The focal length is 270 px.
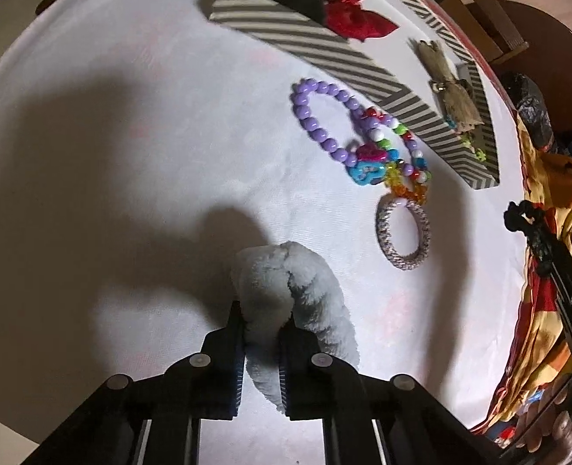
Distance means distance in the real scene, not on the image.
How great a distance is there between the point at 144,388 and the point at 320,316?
0.072 m

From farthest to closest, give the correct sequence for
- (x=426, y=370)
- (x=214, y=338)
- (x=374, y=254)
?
(x=426, y=370)
(x=374, y=254)
(x=214, y=338)

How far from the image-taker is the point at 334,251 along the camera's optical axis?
0.167m

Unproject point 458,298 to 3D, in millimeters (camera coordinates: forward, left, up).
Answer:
(237, -187, -68)

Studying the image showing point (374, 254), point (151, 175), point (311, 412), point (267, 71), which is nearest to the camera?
point (311, 412)

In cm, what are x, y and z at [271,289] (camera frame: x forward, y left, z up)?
(10.2, 0.5, -2.2)

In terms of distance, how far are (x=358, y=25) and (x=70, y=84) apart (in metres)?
0.224

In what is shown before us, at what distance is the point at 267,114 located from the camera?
15.3 centimetres

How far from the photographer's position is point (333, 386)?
6.7 cm

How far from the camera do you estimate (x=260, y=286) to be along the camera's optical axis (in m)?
0.101

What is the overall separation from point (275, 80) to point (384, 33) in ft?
0.437

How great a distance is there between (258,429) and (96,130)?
0.202m

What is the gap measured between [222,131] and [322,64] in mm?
97

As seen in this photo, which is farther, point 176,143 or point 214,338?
point 176,143

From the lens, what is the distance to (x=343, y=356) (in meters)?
0.107

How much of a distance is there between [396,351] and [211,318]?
0.151 metres

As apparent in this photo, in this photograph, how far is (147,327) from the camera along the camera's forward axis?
0.381ft

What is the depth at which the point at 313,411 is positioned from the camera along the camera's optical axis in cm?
6.4

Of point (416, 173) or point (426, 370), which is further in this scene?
point (426, 370)

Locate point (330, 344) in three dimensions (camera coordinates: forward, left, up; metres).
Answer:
(0.106, -0.019, -0.047)

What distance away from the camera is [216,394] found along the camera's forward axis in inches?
2.57

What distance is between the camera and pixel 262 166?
0.149 meters

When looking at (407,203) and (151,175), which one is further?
(407,203)
